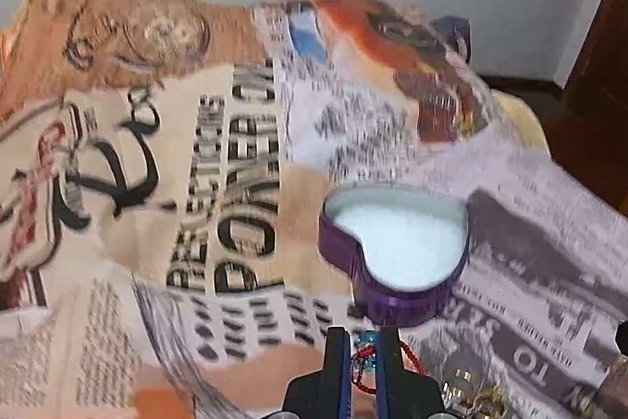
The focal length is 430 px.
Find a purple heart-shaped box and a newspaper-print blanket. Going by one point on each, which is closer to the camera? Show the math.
Purple heart-shaped box: at (400, 242), depth ≈ 27.2 cm
Newspaper-print blanket: at (131, 285), depth ≈ 19.2 cm
Compare the depths: 19.2 < 27.2
Closer to the camera: newspaper-print blanket
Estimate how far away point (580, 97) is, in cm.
198.3
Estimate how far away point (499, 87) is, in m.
2.01
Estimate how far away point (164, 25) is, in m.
0.50
